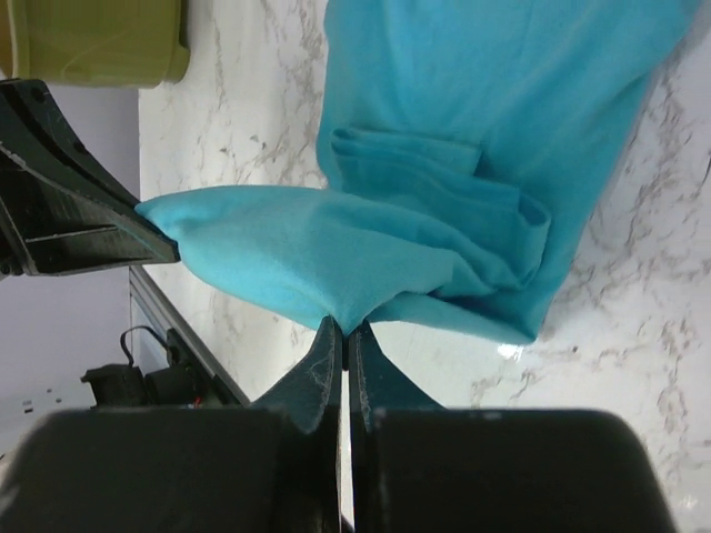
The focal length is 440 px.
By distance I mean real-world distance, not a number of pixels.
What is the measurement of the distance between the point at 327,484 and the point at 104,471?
3.1 cm

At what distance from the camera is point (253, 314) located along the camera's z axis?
0.489m

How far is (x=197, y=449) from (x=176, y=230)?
212 mm

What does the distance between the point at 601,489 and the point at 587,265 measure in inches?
8.42

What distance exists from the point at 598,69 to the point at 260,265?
6.59 inches

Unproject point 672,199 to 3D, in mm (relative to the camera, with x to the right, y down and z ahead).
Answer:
(139, -30, 187)

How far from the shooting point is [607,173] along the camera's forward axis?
197 millimetres

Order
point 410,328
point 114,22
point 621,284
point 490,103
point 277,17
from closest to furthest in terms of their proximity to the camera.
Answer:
point 621,284, point 490,103, point 410,328, point 277,17, point 114,22

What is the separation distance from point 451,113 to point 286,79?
0.619ft

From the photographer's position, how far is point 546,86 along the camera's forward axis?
20.4 centimetres

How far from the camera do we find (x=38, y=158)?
0.730 feet

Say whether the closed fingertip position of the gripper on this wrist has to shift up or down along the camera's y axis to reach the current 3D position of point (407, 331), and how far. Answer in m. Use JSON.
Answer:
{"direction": "down", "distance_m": 0.026}

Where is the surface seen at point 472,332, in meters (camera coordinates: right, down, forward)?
(0.062, 0.034, 0.227)

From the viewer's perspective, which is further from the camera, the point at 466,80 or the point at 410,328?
the point at 410,328

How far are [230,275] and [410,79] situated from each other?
0.541 ft

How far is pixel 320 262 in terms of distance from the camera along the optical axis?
15.4 centimetres

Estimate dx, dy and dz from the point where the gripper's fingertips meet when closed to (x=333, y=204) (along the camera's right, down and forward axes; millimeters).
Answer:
(-7, -48, 39)

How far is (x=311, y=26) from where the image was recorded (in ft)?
1.120

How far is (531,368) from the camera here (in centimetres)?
24.9

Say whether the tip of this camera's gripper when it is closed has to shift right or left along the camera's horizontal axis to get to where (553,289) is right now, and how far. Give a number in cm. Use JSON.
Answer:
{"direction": "right", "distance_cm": 10.6}

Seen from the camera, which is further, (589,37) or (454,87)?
(454,87)

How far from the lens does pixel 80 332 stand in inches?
32.49

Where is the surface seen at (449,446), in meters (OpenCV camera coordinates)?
(0.007, 0.013, 0.032)

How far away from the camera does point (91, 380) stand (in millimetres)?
539

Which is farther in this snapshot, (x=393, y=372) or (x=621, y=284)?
(x=621, y=284)

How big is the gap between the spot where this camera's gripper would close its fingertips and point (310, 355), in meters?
0.043

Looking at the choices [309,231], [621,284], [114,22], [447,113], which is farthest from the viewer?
[114,22]
